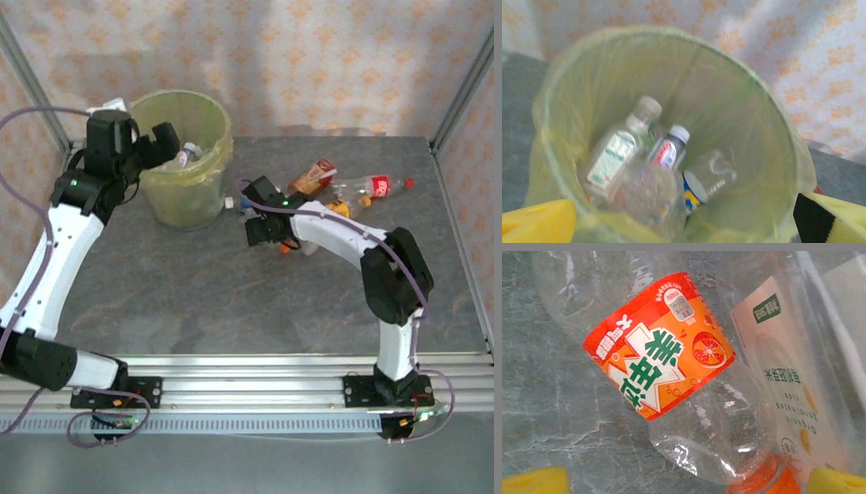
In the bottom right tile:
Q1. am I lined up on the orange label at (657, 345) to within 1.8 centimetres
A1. Nope

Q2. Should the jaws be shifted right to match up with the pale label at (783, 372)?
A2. Yep

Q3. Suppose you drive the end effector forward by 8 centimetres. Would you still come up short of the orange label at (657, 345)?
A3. Nope

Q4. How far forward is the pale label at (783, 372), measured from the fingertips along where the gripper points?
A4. The pale label at (783, 372) is 37 millimetres ahead.

